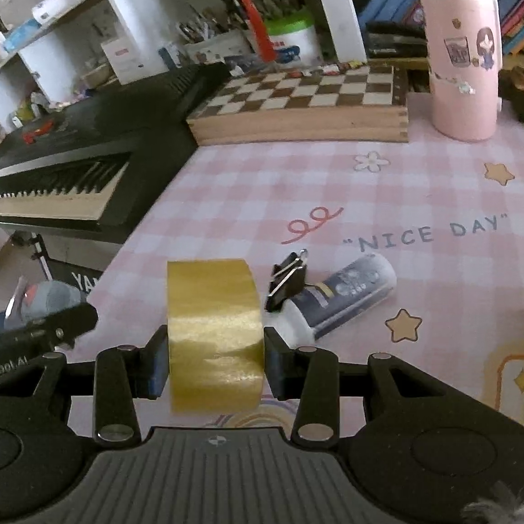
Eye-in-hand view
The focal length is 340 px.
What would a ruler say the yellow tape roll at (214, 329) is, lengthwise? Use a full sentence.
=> Taking its longest dimension, the yellow tape roll at (214, 329) measures about 6.5 centimeters.
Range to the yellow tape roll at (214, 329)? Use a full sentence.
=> The range from the camera to the yellow tape roll at (214, 329) is 12.6 centimeters.
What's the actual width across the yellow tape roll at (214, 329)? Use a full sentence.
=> The real-world width of the yellow tape roll at (214, 329) is close to 3.5 centimeters.
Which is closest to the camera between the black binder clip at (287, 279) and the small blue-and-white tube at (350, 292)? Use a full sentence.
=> The nearer to the camera, of the black binder clip at (287, 279) and the small blue-and-white tube at (350, 292), is the small blue-and-white tube.
